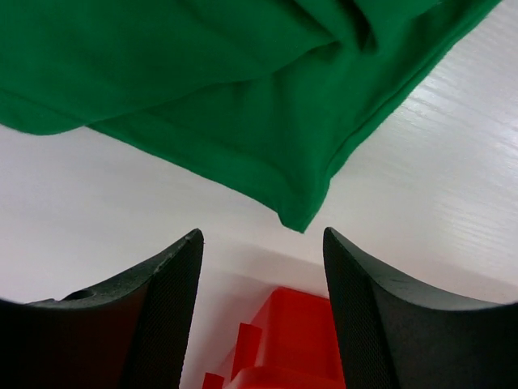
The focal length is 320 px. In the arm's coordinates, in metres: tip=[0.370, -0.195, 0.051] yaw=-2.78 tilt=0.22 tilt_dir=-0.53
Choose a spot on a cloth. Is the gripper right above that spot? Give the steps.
Cloth: at (243, 97)
Going straight down, the gripper lands at: (269, 185)
Gap right in the image ≈ -0.012 m
Gap up in the image ≈ 0.052 m
Image right, in the arm's axes = (cos(yaw), sin(yaw)) = (cos(-2.78), sin(-2.78)) = (-0.935, -0.354)
Image up, in the arm's axes = (-sin(yaw), cos(yaw)) = (0.354, -0.935)
Move = gap right · image right + gap up · image up = -0.012 · (-0.935, -0.354) + 0.052 · (0.354, -0.935) = (0.030, -0.044) m
New position = tip + move = (0.370, -0.195) + (0.030, -0.044) = (0.400, -0.239) m
Length of the move = √(0.030² + (-0.044)²) = 0.053 m
Lined up (within 0.02 m)? 0.053 ≥ 0.02, so no
